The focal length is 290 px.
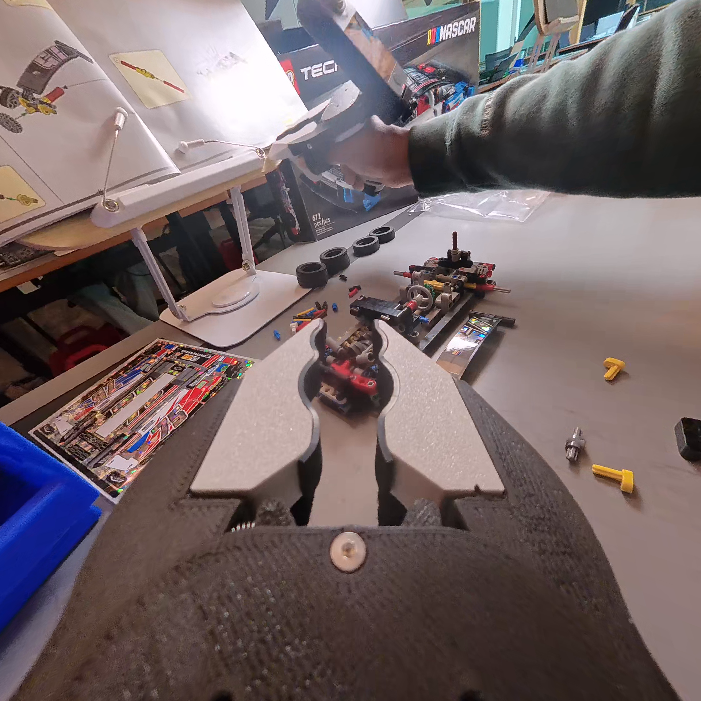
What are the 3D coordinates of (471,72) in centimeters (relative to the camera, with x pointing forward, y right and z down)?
(52.5, 21.7, -49.7)

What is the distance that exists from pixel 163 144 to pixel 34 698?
397 mm

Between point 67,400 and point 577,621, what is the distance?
0.475 m

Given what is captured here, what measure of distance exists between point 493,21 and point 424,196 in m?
6.093

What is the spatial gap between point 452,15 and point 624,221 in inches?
17.12

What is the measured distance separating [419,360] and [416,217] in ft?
1.682

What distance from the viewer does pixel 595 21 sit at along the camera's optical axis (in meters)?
4.446

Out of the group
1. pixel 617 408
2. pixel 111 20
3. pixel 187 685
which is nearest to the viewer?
pixel 187 685

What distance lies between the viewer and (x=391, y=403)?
86 mm

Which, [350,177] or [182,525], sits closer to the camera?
[182,525]

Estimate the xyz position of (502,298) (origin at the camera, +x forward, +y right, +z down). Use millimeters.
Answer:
(299, 154, -53)

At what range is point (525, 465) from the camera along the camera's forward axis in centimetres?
6.9

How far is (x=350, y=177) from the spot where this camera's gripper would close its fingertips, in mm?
309

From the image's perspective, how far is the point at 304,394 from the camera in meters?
0.091

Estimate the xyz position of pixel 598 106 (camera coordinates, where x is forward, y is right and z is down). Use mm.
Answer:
(209, 177, -174)

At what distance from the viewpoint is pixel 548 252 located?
34.4 centimetres

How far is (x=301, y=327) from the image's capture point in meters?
0.340

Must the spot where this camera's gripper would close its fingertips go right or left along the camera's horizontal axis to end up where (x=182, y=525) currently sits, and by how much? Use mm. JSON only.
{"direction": "left", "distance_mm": 33}

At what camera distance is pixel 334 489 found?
18.9 cm

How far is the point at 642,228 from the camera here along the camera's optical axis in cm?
33.4

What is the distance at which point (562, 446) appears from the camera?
177 mm

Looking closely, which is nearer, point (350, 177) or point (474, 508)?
point (474, 508)

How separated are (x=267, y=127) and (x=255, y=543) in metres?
0.468

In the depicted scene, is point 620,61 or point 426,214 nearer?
point 620,61

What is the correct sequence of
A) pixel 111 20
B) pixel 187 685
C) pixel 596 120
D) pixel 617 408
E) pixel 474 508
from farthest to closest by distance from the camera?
1. pixel 111 20
2. pixel 596 120
3. pixel 617 408
4. pixel 474 508
5. pixel 187 685

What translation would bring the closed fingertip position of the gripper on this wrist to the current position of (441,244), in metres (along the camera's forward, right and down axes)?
(0.274, 0.133, -0.139)

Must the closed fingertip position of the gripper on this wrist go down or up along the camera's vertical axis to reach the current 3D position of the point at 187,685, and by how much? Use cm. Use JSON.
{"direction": "down", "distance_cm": 5.7}
